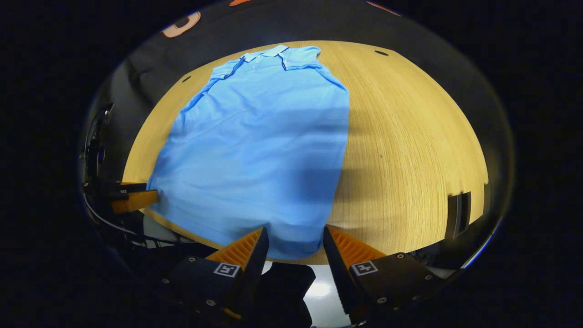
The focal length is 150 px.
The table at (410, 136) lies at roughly 5.8 inches from the camera.
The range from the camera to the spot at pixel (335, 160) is 5.9 inches.
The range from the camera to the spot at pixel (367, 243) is 4.4 inches.
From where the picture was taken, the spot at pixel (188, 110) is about 9.0 inches away.
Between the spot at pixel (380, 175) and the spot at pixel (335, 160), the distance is 2.1 inches.
